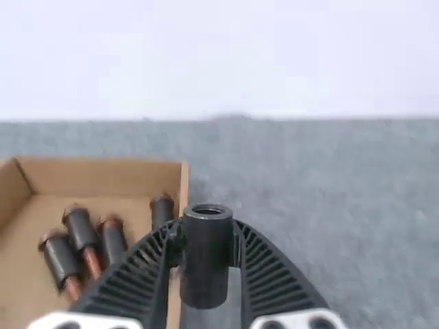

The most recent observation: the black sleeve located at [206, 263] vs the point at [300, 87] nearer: The black sleeve located at [206, 263]
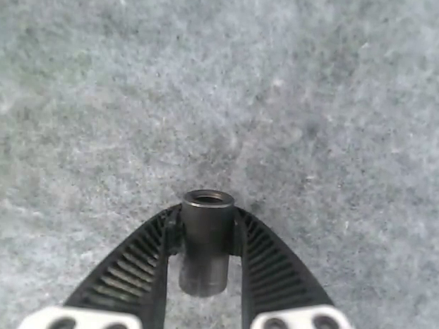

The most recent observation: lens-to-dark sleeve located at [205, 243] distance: 11.1 cm
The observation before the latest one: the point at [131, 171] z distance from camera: 29.1 cm
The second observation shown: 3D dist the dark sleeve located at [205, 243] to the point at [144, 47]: 7.5 cm
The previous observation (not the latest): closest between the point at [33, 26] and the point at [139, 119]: The point at [33, 26]
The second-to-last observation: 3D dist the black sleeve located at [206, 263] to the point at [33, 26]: 38.5 cm
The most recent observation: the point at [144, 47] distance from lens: 12.0 cm
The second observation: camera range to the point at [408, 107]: 12.6 cm
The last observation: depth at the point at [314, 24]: 12.0 cm
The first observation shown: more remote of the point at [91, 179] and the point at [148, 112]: The point at [148, 112]
